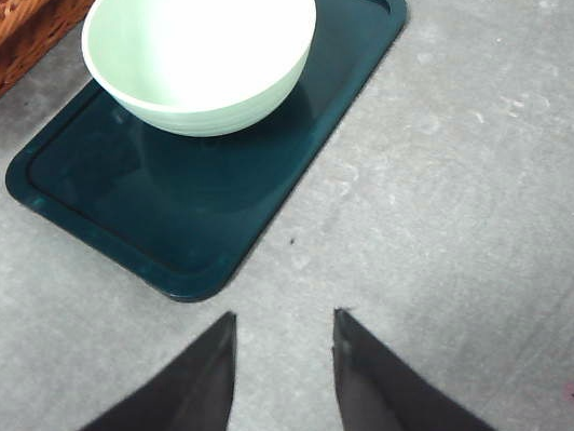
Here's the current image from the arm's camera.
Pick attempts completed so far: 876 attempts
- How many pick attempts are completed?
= So far, 876 attempts have been completed.
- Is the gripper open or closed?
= The gripper is open.
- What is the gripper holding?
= The gripper isn't holding anything.
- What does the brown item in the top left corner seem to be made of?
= It seems to be made of woven wicker.
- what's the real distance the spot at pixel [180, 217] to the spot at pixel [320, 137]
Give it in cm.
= 9.9
